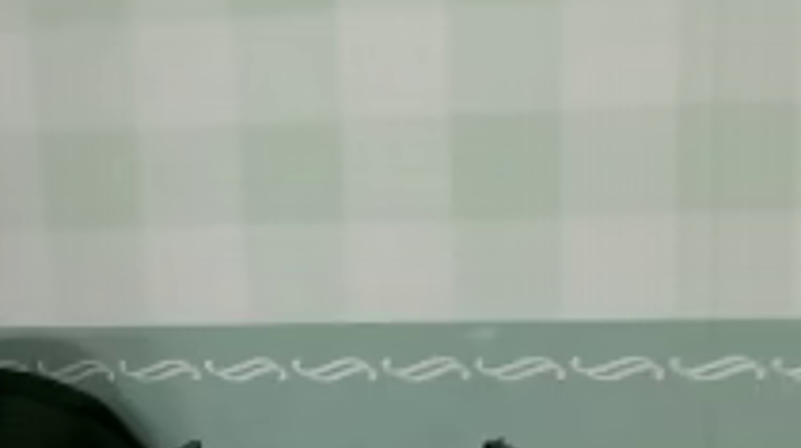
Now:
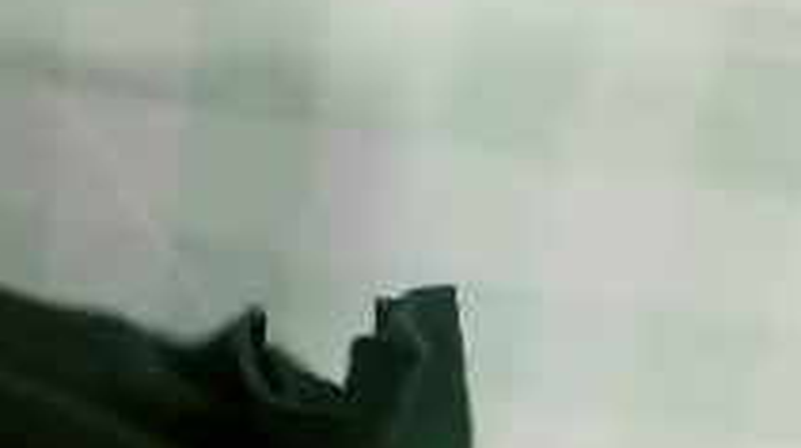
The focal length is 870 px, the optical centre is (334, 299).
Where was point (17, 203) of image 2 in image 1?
out of view
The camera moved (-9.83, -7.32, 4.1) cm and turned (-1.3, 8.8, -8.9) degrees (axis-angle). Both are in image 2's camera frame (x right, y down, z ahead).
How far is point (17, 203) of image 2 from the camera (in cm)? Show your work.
Match in image 1: out of view, so can't triangulate
Depth by eye ~ 28.0 cm
